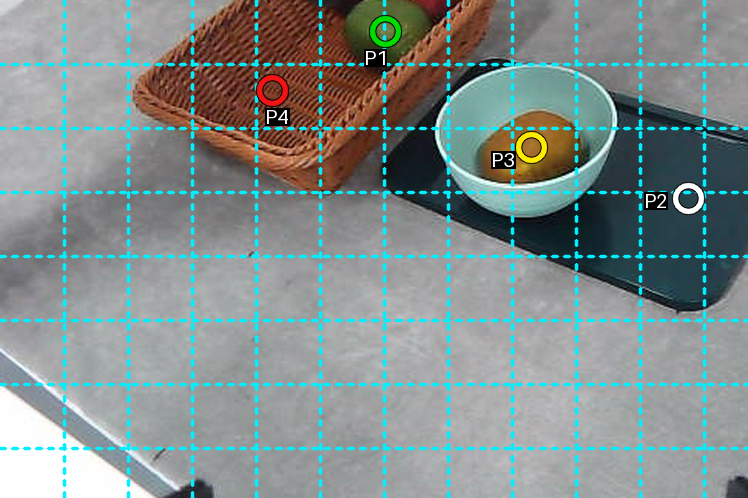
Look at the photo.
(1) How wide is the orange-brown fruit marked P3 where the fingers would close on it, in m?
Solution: Around 0.071 m across.
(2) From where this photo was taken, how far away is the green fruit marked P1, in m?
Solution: That's 0.541 m.
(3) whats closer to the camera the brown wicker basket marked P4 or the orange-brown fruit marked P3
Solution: The orange-brown fruit is nearer the lens.
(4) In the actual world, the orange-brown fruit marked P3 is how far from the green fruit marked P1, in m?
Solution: 0.172 m or so.
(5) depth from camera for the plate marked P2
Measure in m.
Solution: The depth is 0.478 m.
